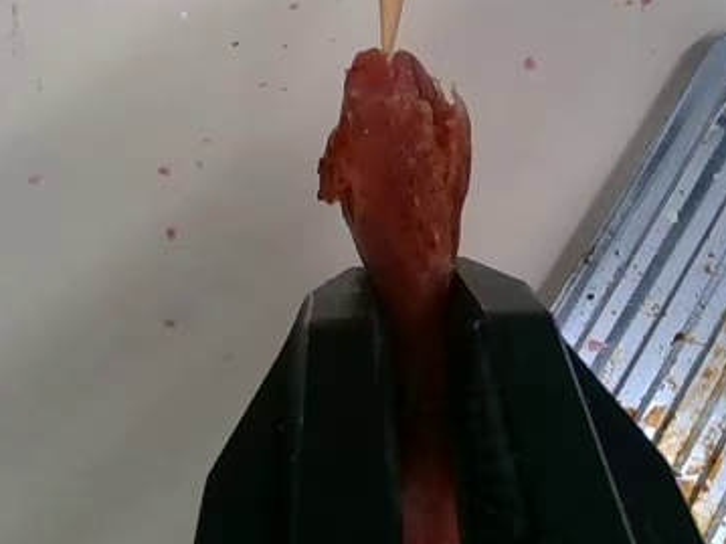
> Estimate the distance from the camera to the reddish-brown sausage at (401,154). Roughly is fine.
around 8 cm
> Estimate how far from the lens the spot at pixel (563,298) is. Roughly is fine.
around 16 cm
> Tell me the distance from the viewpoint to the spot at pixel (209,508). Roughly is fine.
around 7 cm
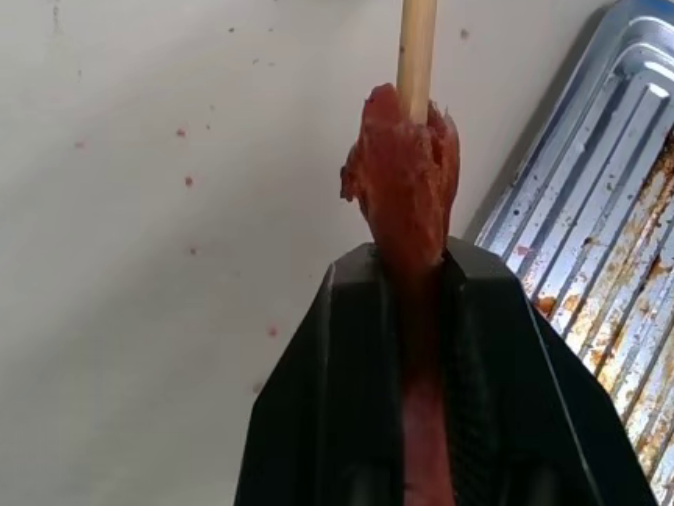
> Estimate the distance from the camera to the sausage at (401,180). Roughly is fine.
around 8 cm
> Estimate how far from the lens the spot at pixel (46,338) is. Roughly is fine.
around 17 cm
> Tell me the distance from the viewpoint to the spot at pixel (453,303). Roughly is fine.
around 7 cm
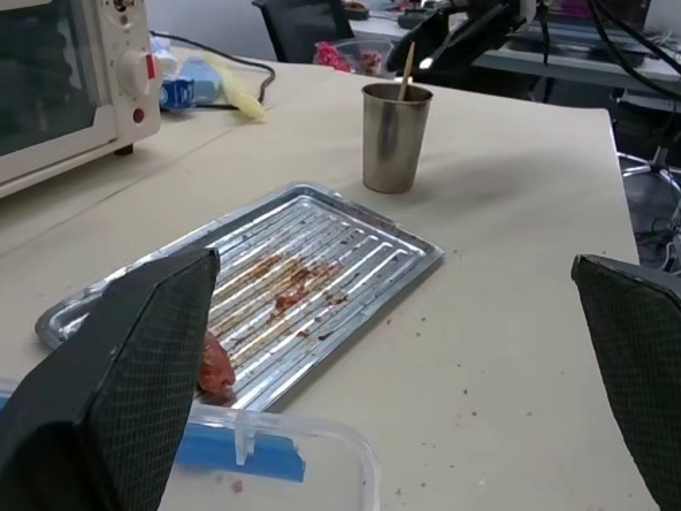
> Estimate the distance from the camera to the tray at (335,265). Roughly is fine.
around 37 cm
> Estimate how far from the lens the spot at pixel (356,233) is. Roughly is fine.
around 41 cm
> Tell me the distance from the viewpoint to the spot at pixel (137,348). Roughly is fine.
around 7 cm
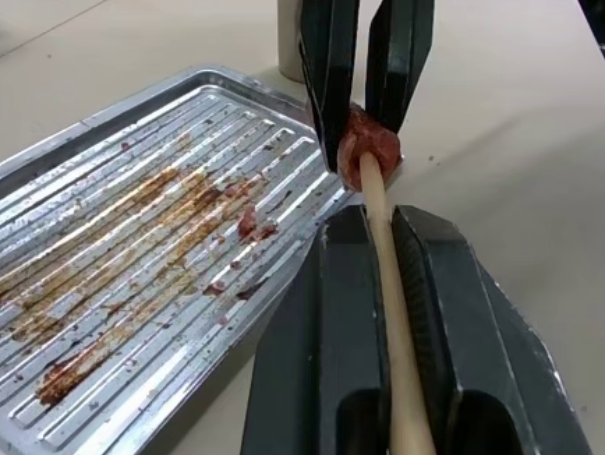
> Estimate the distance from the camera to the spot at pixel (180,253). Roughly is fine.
around 23 cm
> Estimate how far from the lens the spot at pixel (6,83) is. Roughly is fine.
around 34 cm
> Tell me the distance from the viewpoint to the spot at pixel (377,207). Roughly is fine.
around 11 cm
